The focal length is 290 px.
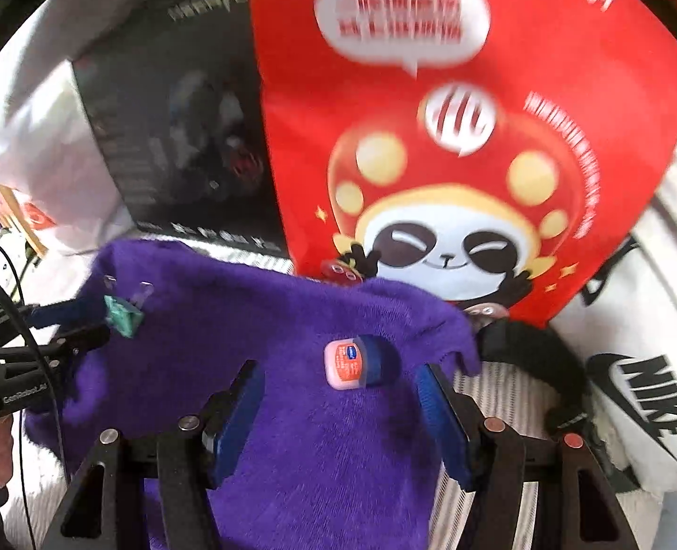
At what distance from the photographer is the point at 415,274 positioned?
0.618 feet

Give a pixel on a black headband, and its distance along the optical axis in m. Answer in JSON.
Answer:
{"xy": [548, 372], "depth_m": 0.177}

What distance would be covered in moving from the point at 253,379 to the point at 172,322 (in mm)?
162

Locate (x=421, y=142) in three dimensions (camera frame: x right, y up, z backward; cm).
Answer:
(4.0, 6.5, -12.7)

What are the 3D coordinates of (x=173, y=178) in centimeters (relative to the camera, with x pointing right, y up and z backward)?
(-14.1, 8.5, -21.1)

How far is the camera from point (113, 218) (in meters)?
0.270

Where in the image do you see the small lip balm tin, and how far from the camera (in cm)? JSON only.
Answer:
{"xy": [353, 365], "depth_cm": 17.7}

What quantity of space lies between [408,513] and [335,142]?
20.7 cm

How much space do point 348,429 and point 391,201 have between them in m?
0.143

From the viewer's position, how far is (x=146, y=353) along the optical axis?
0.198 m

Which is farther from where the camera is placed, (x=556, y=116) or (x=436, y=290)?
(x=436, y=290)

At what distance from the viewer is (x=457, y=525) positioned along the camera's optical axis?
12.6 centimetres

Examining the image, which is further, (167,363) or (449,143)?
(167,363)

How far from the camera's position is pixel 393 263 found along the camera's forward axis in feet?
0.617

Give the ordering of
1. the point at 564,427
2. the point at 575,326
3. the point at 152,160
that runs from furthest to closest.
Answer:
1. the point at 152,160
2. the point at 575,326
3. the point at 564,427

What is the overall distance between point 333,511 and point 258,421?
0.258 feet

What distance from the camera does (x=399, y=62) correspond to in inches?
3.96

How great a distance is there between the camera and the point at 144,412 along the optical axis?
0.552ft

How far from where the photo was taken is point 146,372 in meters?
0.188
